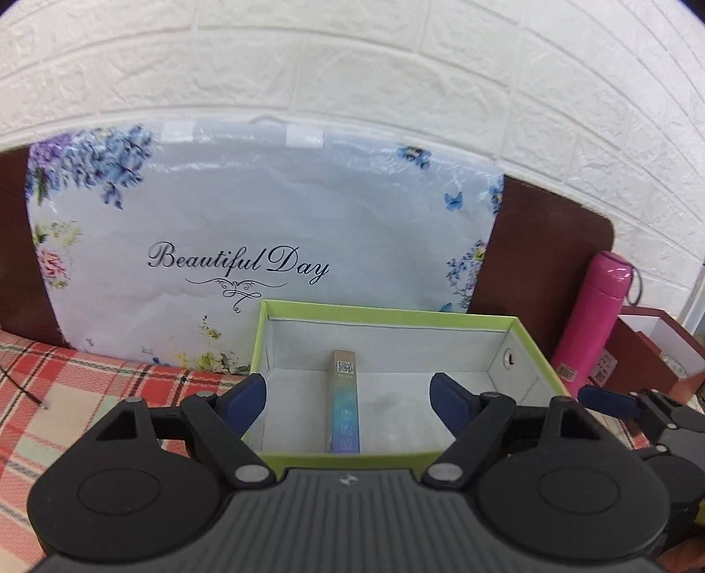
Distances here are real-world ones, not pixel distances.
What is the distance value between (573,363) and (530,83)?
33.7 centimetres

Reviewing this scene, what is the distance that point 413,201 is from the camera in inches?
10.76

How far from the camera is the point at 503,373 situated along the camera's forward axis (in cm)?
34.6

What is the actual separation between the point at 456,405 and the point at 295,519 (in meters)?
0.082

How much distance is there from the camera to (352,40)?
0.214m

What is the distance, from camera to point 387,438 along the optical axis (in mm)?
296

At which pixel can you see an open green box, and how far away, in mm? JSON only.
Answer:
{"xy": [397, 314], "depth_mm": 320}

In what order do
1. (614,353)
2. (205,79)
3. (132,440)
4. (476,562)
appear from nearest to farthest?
(476,562) < (132,440) < (205,79) < (614,353)

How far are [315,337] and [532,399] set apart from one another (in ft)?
0.774

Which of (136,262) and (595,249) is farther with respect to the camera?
(595,249)

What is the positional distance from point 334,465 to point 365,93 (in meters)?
0.283

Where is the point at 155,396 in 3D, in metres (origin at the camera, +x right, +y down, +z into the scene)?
(-0.196, 0.100, 0.282)

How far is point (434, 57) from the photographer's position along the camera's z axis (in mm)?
226

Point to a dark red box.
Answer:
(657, 353)

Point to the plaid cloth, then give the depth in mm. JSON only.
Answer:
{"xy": [88, 388], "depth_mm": 263}

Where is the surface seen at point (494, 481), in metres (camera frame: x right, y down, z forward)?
(0.030, 0.037, 0.054)

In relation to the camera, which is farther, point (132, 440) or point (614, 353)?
point (614, 353)

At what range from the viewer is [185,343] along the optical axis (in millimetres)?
323

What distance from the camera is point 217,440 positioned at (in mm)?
71

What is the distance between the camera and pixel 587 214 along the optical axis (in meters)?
0.300
